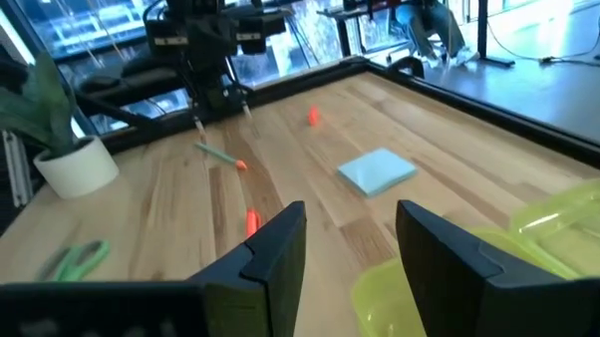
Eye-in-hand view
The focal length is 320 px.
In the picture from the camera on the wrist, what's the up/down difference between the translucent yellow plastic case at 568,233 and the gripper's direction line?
Down: 106 millimetres
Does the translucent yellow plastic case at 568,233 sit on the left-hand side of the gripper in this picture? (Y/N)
N
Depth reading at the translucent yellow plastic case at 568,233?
282 millimetres
